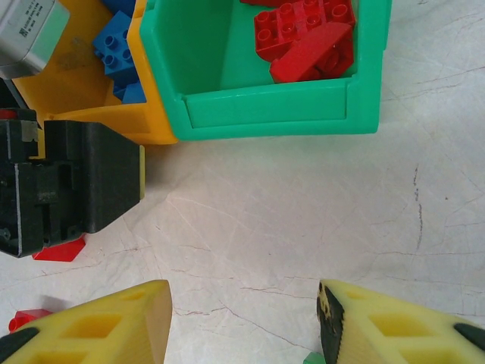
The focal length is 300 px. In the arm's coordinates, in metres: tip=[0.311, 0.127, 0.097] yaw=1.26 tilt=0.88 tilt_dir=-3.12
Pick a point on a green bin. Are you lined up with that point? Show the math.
Green bin: at (265, 114)
Spot straight below the gripper: (299, 294)
Gap right in the image ≈ -0.003 m
Gap up in the image ≈ 0.094 m
Image right, in the arm's axes = (cos(yaw), sin(yaw)) = (cos(1.26), sin(1.26)) = (0.306, 0.952)
Image up, in the arm's axes = (-sin(yaw), cos(yaw)) = (-0.952, 0.306)
Move = gap right × image right + gap up × image up = -0.003 × (0.306, 0.952) + 0.094 × (-0.952, 0.306) = (-0.090, 0.026) m
Target = tip + move = (0.311, 0.127) + (-0.090, 0.026) = (0.221, 0.153) m
Distance to move = √((-0.090)² + 0.026²) = 0.094 m
Lined up (within 0.02 m)? 0.094 ≥ 0.02, so no
